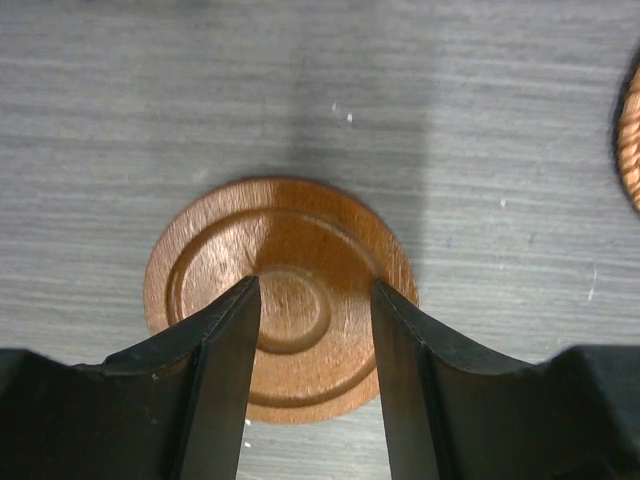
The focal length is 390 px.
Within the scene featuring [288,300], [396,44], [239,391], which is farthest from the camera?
[288,300]

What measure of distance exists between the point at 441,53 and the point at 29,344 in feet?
0.699

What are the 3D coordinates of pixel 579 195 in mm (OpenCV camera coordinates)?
(96, -17, 145)

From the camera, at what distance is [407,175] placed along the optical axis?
0.145m

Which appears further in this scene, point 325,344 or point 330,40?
point 325,344

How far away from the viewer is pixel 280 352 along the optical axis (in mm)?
165

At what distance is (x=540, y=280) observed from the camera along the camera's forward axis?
0.514 ft

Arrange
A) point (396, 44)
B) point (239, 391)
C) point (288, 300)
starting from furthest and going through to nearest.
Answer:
point (288, 300) > point (396, 44) > point (239, 391)

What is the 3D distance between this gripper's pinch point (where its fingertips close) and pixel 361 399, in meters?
0.056

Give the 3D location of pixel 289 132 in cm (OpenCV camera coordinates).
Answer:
(-1.1, -4.0, 14.2)

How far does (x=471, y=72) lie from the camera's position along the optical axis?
133 millimetres

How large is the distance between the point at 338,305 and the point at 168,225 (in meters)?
0.075

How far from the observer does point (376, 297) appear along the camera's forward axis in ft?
0.432

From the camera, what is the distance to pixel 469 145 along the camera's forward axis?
5.54 inches

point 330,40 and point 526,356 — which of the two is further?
point 526,356

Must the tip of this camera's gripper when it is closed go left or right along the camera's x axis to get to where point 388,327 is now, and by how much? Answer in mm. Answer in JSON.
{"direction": "right", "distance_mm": 21}

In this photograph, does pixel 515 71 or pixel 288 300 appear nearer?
pixel 515 71

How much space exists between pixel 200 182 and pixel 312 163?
0.143 ft

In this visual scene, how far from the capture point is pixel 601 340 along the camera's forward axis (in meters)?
0.165

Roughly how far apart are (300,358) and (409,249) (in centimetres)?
6.4

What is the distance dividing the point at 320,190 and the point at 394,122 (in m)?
0.036

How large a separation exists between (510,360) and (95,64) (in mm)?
157

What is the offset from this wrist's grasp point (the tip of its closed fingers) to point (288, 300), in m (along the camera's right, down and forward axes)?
(-0.011, 0.007, 0.008)

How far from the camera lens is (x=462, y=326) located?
6.51 inches

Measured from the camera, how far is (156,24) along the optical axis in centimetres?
13.2

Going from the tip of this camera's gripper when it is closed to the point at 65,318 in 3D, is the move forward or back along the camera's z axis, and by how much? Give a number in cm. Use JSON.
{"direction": "forward", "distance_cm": 2.4}

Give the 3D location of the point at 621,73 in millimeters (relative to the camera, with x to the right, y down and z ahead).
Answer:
(101, -57, 130)
